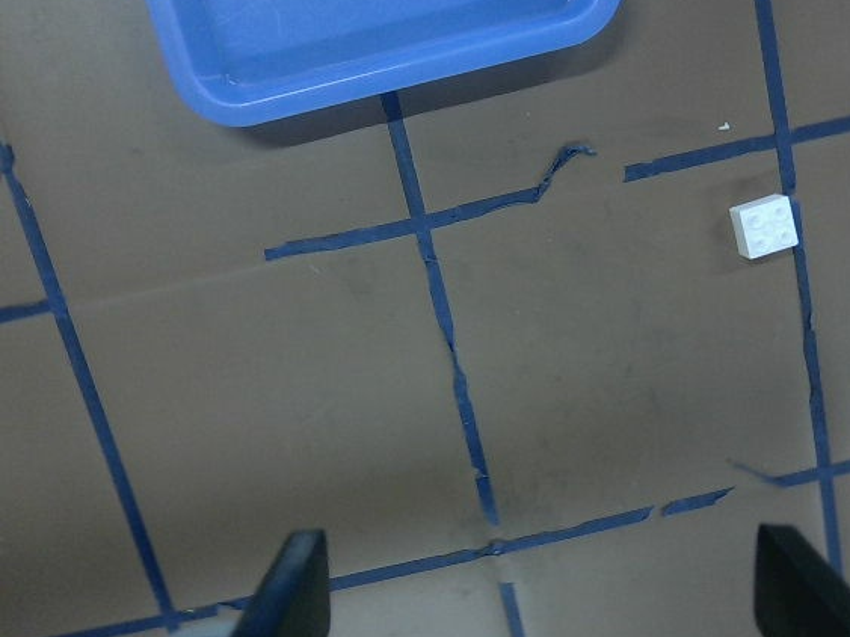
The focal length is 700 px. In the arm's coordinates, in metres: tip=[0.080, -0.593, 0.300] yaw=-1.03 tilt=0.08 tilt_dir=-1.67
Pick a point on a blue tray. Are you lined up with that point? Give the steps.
Blue tray: pixel (280, 23)
Spot straight below the gripper: (480, 313)
Gap right in the image ≈ -0.115 m
Gap up in the image ≈ 0.182 m
Image right, in the arm's axes = (cos(yaw), sin(yaw)) = (cos(-1.03), sin(-1.03)) = (0.515, -0.857)
Image up, in the arm's axes = (-sin(yaw), cos(yaw)) = (0.857, 0.515)
Move = gap right × image right + gap up × image up = -0.115 × (0.515, -0.857) + 0.182 × (0.857, 0.515) = (0.097, 0.192) m
Goal = tip + move = (0.080, -0.593) + (0.097, 0.192) = (0.177, -0.401) m
Length of the move = √(0.097² + 0.192²) = 0.215 m
Lined up (within 0.02 m)? 0.215 ≥ 0.02, so no
